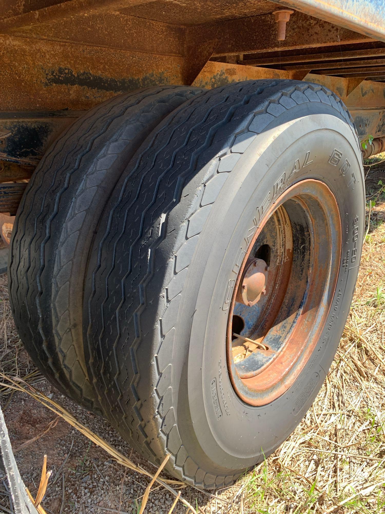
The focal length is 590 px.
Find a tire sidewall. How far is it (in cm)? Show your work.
Position in the image: (211, 285)
Opposite edges: (208, 467), (316, 105)
Span in the image = sqrt((316 - 208)**2 + (467 - 105)**2) = 378 px
Physical span ~ 82.7 cm
Depth = focal length * physical span / span in the image = 590 * 82.7 / 378 = 129.1 cm
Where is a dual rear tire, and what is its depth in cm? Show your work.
Position in the image: (200, 275)
Opposite edges: (133, 444), (299, 83)
Span in the image = sqrt((299 - 133)**2 + (444 - 83)**2) = 397 px
Physical span ~ 86.7 cm
Depth = focal length * physical span / span in the image = 590 * 86.7 / 397 = 128.8 cm
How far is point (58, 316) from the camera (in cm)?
134.5
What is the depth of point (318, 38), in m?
1.574
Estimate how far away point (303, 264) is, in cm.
169.2
